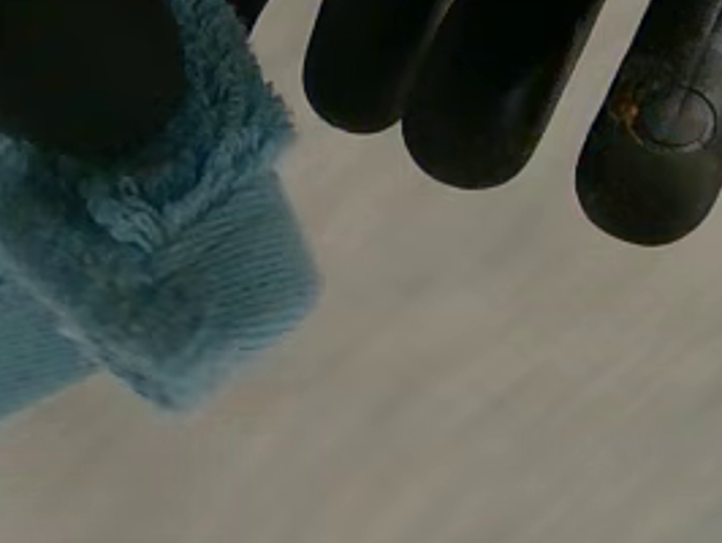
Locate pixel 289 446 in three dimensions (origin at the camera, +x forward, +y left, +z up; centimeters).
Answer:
(57.9, 3.9, -9.3)

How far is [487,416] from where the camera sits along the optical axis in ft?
1.900

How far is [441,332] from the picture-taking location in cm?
57.1

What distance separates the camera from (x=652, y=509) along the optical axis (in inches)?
23.22

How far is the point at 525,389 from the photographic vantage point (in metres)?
0.577

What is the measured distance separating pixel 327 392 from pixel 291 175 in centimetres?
11.7

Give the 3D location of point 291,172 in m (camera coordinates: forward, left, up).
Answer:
(0.556, 0.036, 0.052)

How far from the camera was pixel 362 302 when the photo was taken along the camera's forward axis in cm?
56.7

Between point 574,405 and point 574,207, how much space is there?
106mm

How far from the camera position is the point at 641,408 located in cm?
58.1

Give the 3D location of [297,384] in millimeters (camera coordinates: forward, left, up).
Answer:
(573, 34, -59)

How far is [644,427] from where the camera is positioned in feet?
1.911

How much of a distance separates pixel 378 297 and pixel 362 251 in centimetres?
2.6

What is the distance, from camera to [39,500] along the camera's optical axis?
1.901 ft

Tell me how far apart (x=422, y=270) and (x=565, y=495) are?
0.146 metres

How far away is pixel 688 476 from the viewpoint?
58.7 cm

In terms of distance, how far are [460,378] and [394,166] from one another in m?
0.118
